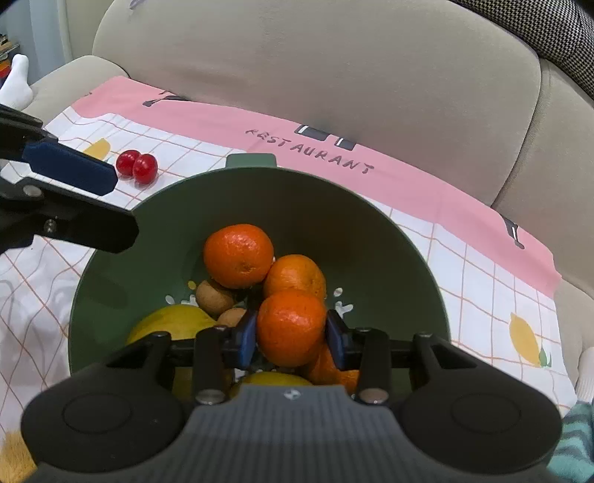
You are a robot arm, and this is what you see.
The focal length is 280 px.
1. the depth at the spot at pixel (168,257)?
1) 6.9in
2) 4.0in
1) 6.9in
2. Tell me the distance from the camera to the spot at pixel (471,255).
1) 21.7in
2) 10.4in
2) 10.4in
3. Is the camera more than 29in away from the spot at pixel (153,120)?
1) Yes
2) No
2) No
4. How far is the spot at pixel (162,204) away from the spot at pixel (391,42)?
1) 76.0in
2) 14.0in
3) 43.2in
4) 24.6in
2) 14.0in
